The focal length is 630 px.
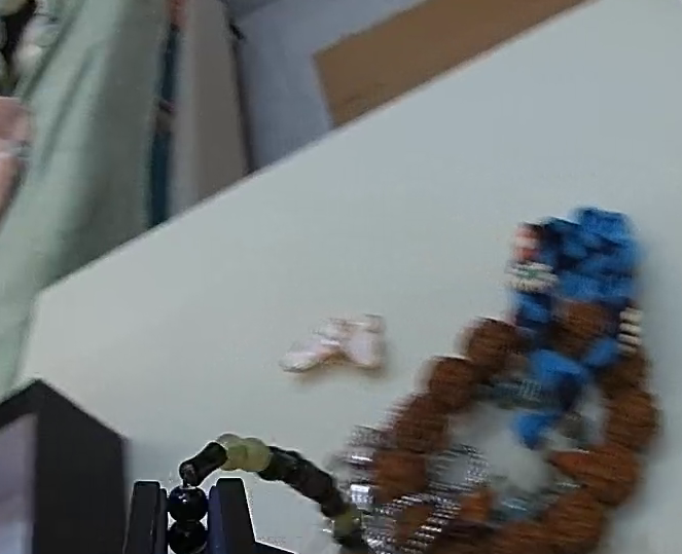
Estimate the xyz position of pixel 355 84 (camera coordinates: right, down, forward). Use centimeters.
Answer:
(4.1, -37.7, 121.8)

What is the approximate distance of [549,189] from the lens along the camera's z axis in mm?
249

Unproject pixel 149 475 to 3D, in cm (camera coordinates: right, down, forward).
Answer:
(-8.1, 8.6, 25.6)

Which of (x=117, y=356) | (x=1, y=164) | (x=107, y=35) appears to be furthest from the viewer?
(x=107, y=35)

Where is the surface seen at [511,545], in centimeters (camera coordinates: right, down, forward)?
(5.1, 7.2, 16.3)

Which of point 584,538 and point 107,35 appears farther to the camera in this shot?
point 107,35

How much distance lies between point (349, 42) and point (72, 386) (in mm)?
1180

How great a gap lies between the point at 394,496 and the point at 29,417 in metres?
0.154

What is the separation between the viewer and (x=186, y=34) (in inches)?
43.54

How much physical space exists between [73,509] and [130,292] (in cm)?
15.9

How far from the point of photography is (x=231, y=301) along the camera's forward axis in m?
0.300

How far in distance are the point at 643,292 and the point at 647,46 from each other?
0.448ft

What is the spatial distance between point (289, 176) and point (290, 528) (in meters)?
0.193

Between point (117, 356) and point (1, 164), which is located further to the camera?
point (1, 164)

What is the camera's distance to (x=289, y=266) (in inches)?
11.71

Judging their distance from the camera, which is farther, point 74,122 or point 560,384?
point 74,122

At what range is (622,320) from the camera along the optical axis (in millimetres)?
173

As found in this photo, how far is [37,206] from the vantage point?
0.522 metres

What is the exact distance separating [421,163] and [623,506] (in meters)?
0.181

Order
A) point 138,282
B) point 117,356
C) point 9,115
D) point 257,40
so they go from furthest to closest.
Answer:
point 257,40
point 9,115
point 138,282
point 117,356

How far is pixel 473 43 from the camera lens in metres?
1.115

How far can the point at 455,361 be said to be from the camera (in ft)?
0.660

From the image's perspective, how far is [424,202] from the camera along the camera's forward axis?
0.280 meters
